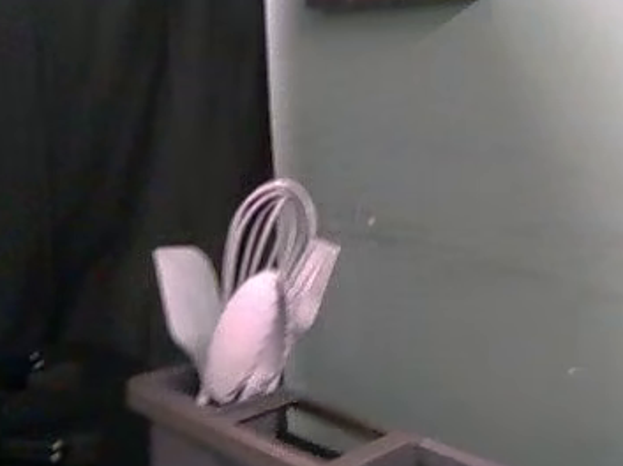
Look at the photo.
How far is the spot at pixel (597, 329) located from the spot at pixel (528, 368) (millimetres)? Format: JSON
=> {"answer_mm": 109}
How far is the spot at pixel (577, 221) located from the spot at pixel (382, 364) (millimetres)? Format: JSON
=> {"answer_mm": 376}
How far is the spot at pixel (583, 78) located from the spot at pixel (480, 214) (millimetres)? Format: JSON
=> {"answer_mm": 206}
Find the depth of the spot at pixel (528, 368). (Unit: millimetres) Format: JSON
=> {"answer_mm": 841}
depth of the spot at pixel (382, 364) relative to the spot at pixel (195, 299), how much more
(Unit: millimetres) Format: JSON
=> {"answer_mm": 600}
What's the depth of the spot at pixel (597, 329) in this frame (millimetres)? Format: JSON
=> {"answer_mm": 769}
What is the distance between the camera and the spot at pixel (480, 214) (millimetres)? Format: JSON
=> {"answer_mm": 857}
